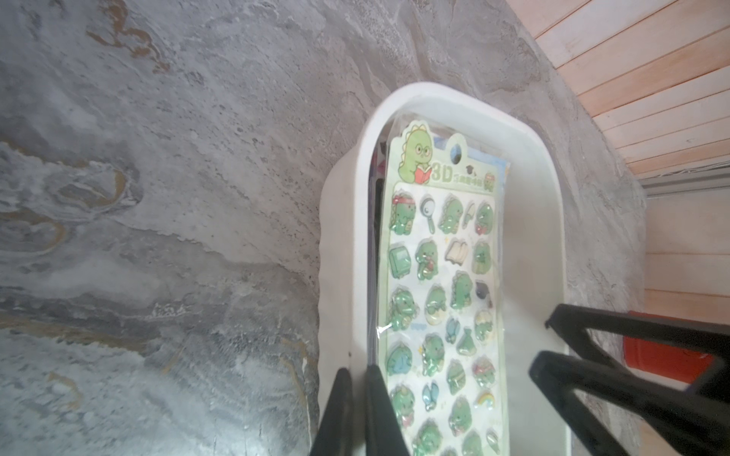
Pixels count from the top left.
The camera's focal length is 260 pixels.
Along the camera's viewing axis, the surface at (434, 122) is 4.9in out.
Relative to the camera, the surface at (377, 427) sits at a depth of 2.5in.
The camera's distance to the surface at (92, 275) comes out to 4.0in.
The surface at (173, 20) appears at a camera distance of 4.6in.
